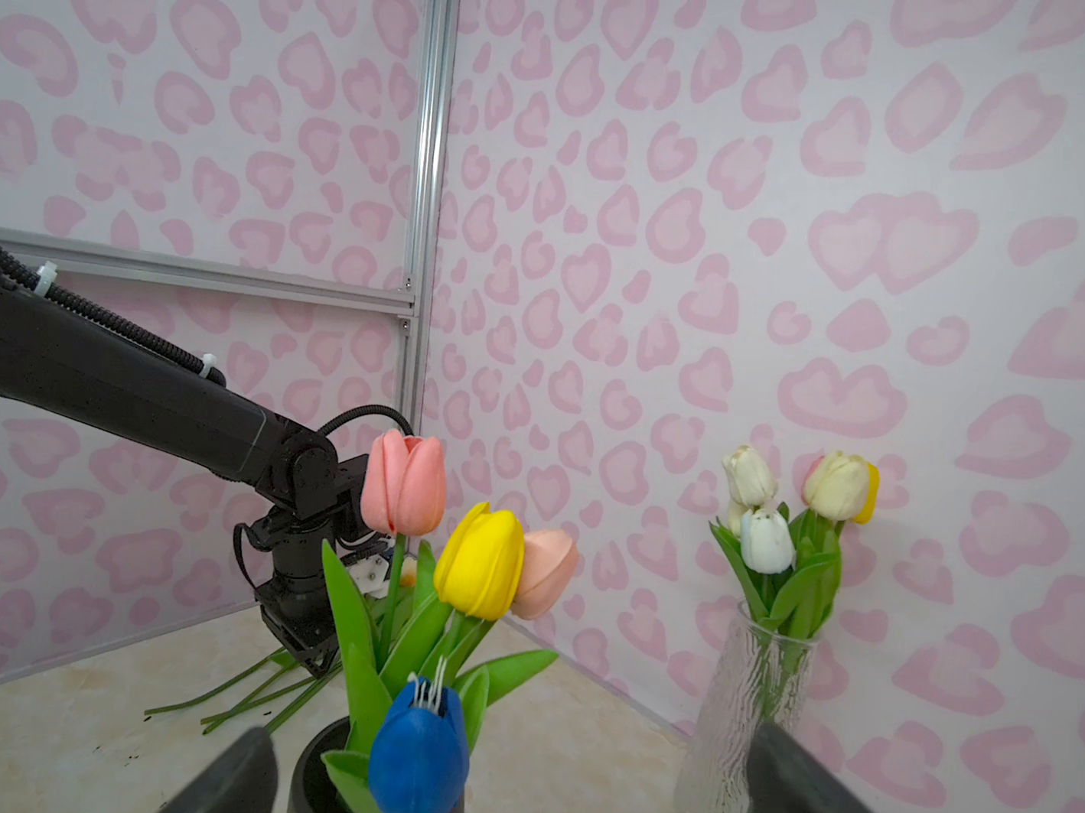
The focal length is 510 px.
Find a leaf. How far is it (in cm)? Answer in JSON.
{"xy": [347, 766], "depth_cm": 17.4}
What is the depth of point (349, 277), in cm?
75.0
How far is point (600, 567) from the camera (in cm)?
66.0
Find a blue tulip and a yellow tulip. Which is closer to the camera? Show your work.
Blue tulip: at (418, 753), depth ≈ 15.5 cm
Yellow tulip: at (480, 565), depth ≈ 20.8 cm
Compare the depths: 15.5 < 20.8
Answer: blue tulip
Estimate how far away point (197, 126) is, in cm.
57.8
